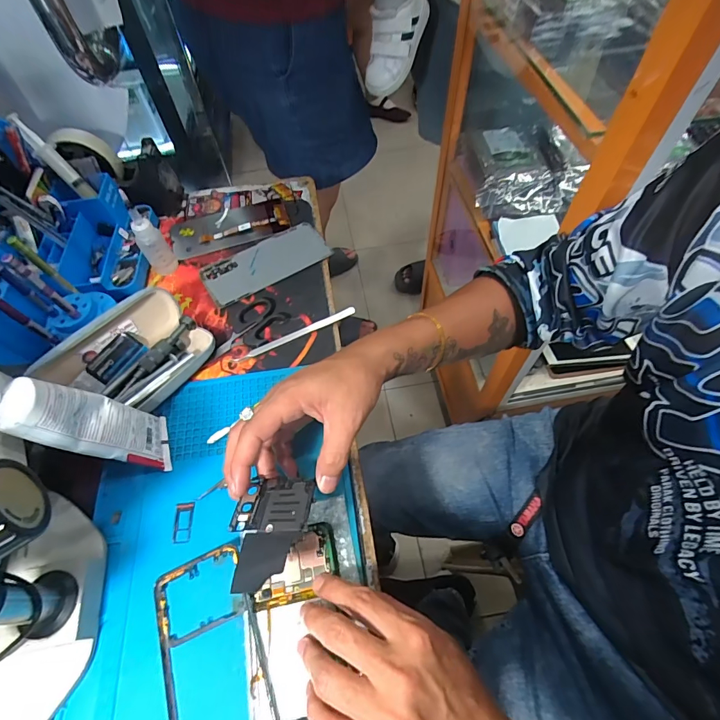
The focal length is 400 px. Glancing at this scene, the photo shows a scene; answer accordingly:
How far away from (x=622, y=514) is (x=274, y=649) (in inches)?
12.00

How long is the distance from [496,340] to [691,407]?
167mm

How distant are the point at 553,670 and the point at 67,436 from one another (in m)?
0.524

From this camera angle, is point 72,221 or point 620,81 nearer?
point 72,221

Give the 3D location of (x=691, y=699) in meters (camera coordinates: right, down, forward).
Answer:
(0.237, 0.242, 0.288)

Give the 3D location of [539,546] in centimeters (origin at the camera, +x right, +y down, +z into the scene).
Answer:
(20.9, 21.7, 46.8)

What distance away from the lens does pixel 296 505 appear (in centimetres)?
29.6

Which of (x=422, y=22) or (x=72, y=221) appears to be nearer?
(x=72, y=221)

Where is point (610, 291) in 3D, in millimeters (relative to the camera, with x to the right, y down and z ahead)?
(208, -57, 335)

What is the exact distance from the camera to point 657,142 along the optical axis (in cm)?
34.9

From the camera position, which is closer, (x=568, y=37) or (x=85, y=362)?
(x=85, y=362)

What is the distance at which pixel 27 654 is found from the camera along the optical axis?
284 mm

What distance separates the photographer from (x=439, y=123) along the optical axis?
106.7cm

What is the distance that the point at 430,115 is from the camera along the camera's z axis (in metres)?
1.025

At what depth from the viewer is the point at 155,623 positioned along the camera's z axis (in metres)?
0.313

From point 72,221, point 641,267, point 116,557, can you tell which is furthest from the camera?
point 72,221

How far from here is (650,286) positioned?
311 millimetres

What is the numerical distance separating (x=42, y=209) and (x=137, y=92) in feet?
4.103

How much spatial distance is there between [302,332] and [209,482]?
18.3 cm

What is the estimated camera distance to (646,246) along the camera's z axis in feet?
0.986

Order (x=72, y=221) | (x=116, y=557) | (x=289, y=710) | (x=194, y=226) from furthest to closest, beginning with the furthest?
(x=194, y=226), (x=72, y=221), (x=116, y=557), (x=289, y=710)

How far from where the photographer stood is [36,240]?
0.458 m

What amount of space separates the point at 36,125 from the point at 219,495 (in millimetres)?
575
